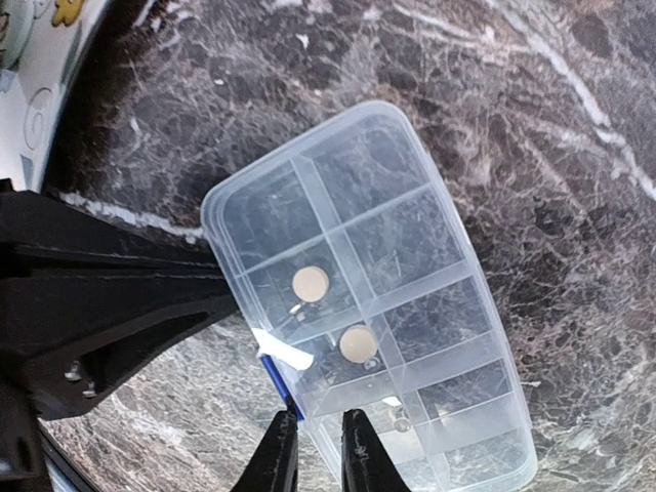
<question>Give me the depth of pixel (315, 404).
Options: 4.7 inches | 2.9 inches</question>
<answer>4.7 inches</answer>
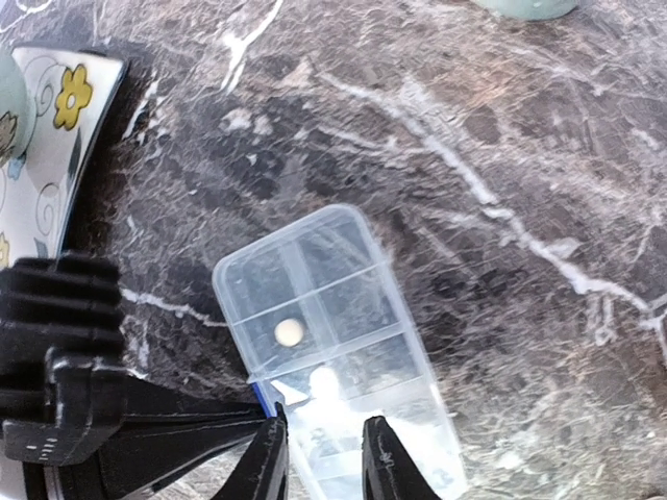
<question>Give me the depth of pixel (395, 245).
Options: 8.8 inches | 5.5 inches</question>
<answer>5.5 inches</answer>
